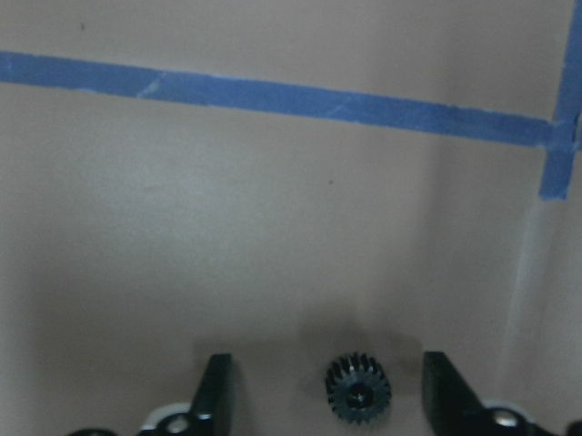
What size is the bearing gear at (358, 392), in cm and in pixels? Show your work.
Actual span ≈ 2.3 cm
Endpoints: (341, 357), (371, 418)
Span in pixels = √((371 - 341)² + (418 - 357)²) = 68 px
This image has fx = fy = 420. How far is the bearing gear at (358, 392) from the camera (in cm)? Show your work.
Distance = focal length × actual span / span in pixels = 420 × 2.3 / 68 = 14.2 cm
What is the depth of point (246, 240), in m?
0.145
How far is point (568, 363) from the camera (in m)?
0.152
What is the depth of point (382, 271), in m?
0.146
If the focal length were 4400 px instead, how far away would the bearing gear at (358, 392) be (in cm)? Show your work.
Distance = focal length × actual span / span in pixels = 4400 × 2.3 / 68 = 148.8 cm
